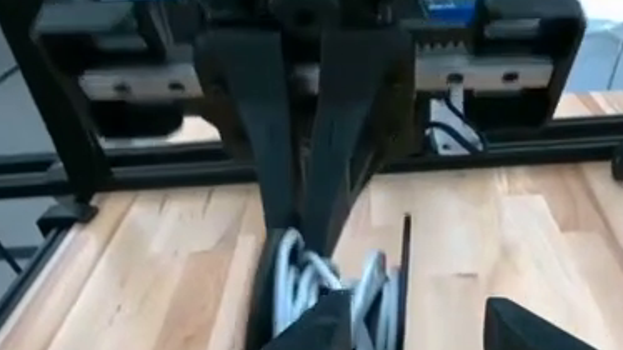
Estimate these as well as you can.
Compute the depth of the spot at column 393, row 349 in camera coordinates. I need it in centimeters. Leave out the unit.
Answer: 12.6
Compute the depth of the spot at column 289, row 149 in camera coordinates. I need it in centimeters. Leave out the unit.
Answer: 16.0
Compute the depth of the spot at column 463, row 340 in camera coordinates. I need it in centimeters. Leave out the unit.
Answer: 38.9
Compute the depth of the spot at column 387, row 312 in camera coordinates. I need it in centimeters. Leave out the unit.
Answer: 12.9
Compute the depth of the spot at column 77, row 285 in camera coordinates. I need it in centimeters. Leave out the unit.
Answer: 50.6
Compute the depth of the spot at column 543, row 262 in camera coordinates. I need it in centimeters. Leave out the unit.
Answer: 44.9
